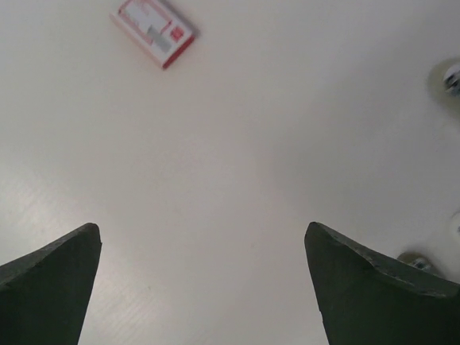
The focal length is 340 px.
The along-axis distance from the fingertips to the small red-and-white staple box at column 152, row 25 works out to 22 centimetres.
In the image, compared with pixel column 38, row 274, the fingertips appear higher.
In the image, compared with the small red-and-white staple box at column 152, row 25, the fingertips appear lower.
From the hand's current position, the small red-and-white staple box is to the left.
